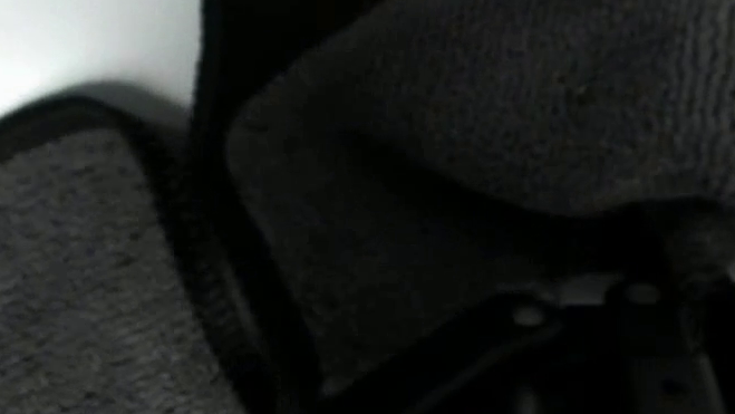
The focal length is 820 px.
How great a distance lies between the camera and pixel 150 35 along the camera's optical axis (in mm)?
147

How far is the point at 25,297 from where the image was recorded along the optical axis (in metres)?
0.153

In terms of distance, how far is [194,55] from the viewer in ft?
0.493

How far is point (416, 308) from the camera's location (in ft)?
0.467

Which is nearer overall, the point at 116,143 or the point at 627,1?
the point at 627,1

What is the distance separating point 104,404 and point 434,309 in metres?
0.062

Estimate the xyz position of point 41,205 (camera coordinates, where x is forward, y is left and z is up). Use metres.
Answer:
(0.150, 0.054, 0.000)

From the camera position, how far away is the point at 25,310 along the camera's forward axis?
15.3 centimetres

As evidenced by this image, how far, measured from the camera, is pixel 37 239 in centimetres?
15.1

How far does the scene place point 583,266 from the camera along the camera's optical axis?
138 mm

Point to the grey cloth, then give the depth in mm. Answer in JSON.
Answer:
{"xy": [550, 45], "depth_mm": 130}

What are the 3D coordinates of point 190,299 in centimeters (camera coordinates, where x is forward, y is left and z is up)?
(15.2, 3.0, -1.6)

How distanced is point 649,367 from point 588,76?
0.167 ft

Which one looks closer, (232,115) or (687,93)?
(687,93)

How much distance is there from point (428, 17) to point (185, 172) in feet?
0.167

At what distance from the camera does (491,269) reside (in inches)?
5.53

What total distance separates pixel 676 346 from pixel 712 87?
0.142 feet
